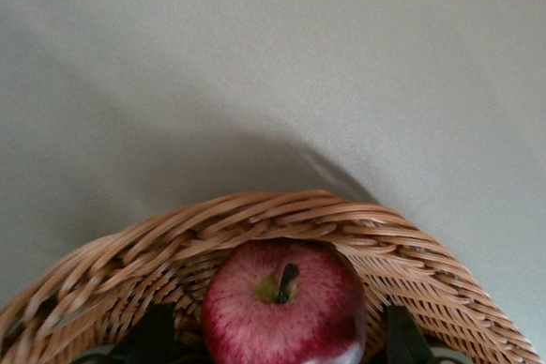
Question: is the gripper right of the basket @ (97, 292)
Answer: Yes

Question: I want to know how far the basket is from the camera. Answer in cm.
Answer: ~12.7 cm

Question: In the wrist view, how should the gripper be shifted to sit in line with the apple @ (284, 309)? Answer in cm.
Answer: Right 0.3 cm, then up 1.7 cm

